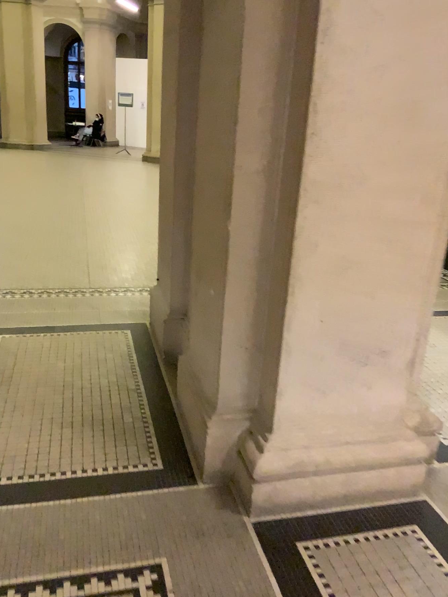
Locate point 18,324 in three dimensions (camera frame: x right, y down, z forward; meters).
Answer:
(-1.34, 0.17, 3.48)

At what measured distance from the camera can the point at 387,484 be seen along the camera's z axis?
6.82 feet

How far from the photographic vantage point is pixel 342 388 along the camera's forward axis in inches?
77.9

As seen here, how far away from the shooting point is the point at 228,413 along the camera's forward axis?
207 centimetres

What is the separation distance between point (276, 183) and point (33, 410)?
5.14 feet

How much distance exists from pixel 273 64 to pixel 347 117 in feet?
0.97

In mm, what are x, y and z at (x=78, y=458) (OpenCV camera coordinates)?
(-591, 653, 2191)

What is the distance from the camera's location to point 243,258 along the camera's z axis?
74.6 inches

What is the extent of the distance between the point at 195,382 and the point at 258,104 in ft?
3.90

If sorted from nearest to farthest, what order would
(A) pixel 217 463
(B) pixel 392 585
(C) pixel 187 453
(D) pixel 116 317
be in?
(B) pixel 392 585, (A) pixel 217 463, (C) pixel 187 453, (D) pixel 116 317

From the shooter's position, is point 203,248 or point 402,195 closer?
point 402,195

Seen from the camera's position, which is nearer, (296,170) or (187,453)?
(296,170)

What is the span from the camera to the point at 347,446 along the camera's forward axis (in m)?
2.01

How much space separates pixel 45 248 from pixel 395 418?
12.3 ft

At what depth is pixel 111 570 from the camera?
5.50 feet

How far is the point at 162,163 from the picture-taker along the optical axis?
10.3ft

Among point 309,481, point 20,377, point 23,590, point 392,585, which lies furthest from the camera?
point 20,377

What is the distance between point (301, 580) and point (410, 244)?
45.4 inches

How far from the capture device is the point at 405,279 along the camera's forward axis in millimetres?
1886

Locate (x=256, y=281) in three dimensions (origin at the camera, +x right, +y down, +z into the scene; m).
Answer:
(0.12, -0.06, 1.94)

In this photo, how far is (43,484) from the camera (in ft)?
6.68

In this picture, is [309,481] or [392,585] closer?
[392,585]

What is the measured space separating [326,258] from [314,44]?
653 mm
